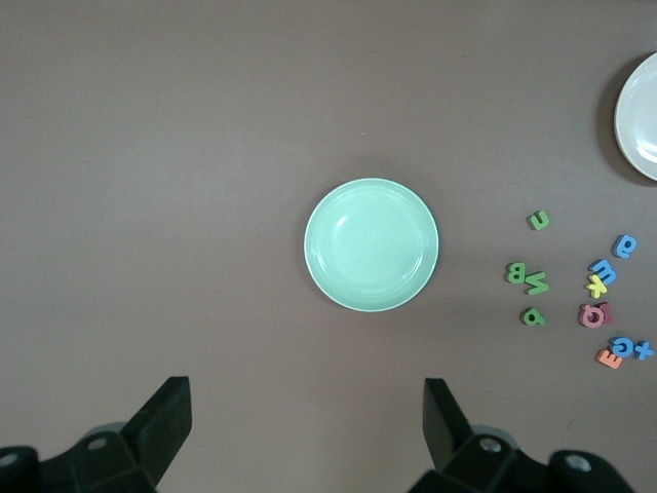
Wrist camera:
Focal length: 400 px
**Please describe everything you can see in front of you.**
A pale green round plate sits near the middle of a plain greyish-brown surface, with part of a white plate at the right edge. A scatter of small colourful letter-like pieces in green, blue, yellow, pink and orange lies to the right. Two black gripper fingers reach in from the bottom of the view.

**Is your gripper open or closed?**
It's open.

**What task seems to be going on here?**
Possibly sorting or picking up toy letters.

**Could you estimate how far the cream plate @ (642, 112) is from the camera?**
0.58m.

